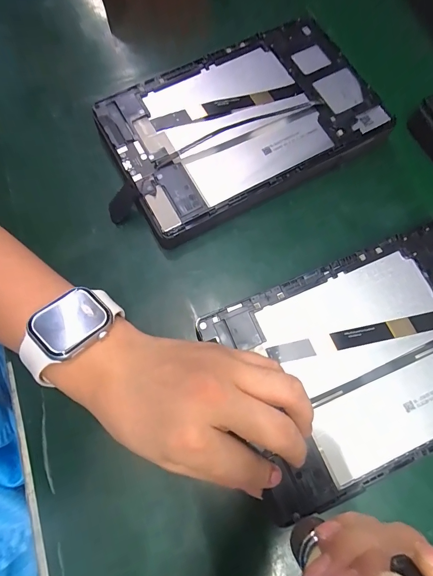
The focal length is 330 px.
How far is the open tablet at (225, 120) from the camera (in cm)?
30.2
